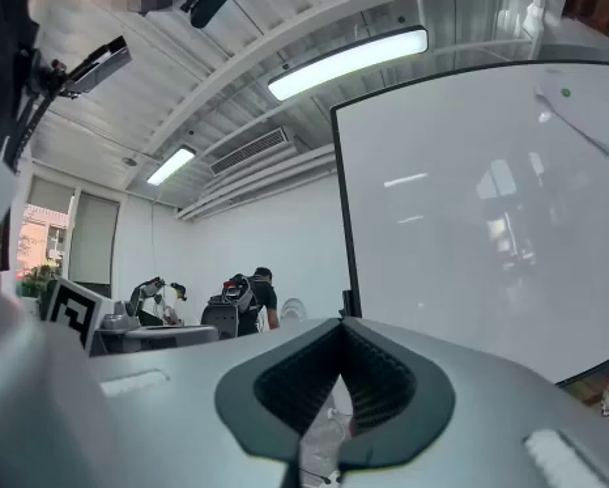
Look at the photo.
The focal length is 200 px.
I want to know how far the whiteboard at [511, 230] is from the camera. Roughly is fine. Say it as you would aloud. twenty-eight centimetres
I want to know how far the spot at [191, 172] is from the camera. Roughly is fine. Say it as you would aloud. three hundred three centimetres
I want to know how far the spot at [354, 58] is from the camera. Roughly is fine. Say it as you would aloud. ninety-six centimetres
